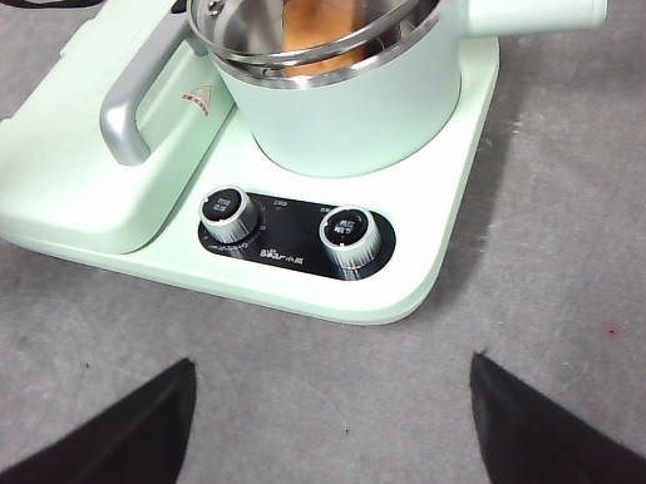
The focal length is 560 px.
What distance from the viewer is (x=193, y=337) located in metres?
0.398

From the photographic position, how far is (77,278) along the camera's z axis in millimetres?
457

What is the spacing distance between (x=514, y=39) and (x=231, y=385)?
1.204ft

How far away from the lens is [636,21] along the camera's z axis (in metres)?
0.460

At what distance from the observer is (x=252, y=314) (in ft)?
1.302

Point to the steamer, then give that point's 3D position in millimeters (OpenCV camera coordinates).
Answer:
[350, 98], at (15, -81, 316)

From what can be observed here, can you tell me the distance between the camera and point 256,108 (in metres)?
0.346

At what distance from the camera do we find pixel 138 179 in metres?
0.375

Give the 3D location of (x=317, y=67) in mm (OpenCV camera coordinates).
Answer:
(-3, -96, 309)

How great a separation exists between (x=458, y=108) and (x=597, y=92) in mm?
129

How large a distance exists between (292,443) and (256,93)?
20.9 centimetres

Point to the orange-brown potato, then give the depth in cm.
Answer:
(323, 18), 34.5 cm

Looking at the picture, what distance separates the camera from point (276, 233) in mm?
359

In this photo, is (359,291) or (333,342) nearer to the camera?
(359,291)

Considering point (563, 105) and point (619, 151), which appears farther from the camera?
point (563, 105)

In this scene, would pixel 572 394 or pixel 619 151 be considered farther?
pixel 619 151

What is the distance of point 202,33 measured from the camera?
13.82 inches

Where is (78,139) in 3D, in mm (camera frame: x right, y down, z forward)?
(-178, -74, 415)

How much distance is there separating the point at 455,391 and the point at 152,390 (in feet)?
0.850
